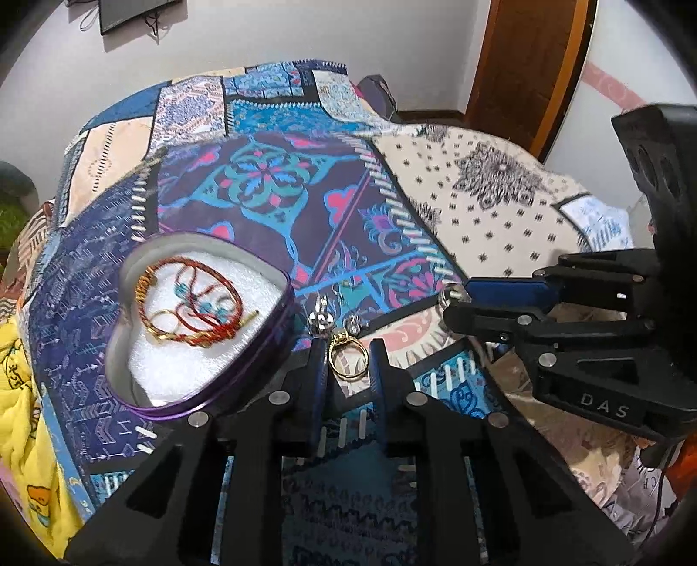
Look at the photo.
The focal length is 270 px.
- pixel <274, 377> distance from viewpoint (cm): 12.3
- the purple heart-shaped tin depth estimate (cm): 8.3
